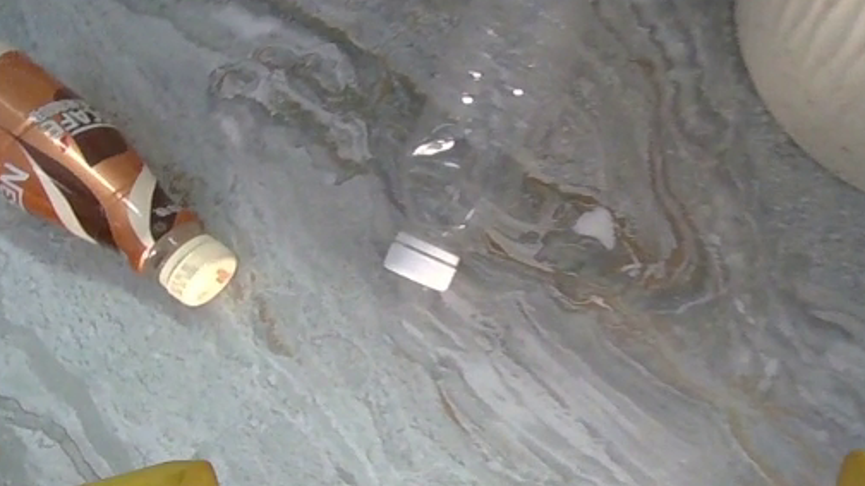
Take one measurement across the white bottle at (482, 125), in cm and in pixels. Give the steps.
Real span ≈ 5.5 cm
Opposite edges: (428, 102), (523, 142)
Span in pixels = √((523 - 428)² + (142 - 102)²) = 103 px
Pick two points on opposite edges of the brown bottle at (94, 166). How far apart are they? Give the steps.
Real span ≈ 5.0 cm
Opposite edges: (51, 221), (120, 135)
Span in pixels = √((120 - 51)² + (221 - 135)²) = 110 px
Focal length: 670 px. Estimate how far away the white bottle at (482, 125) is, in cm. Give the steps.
Distance from the camera = focal length × real span / span in pixels = 670 × 5.5 / 103 = 35.8 cm
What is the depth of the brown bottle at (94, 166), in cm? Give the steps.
Distance from the camera = focal length × real span / span in pixels = 670 × 5.0 / 110 = 30.5 cm
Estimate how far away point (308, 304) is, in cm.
33.2
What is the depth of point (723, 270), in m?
0.323
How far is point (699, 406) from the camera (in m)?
0.308
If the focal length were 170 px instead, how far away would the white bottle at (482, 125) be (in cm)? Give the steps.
Distance from the camera = focal length × real span / span in pixels = 170 × 5.5 / 103 = 9.1 cm
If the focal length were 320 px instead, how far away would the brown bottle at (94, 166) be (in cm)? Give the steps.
Distance from the camera = focal length × real span / span in pixels = 320 × 5.0 / 110 = 14.5 cm
